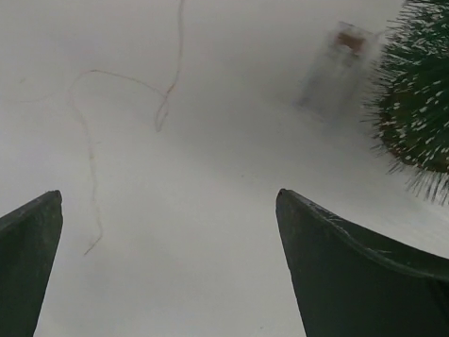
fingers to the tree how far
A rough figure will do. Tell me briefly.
13 centimeters in a straight line.
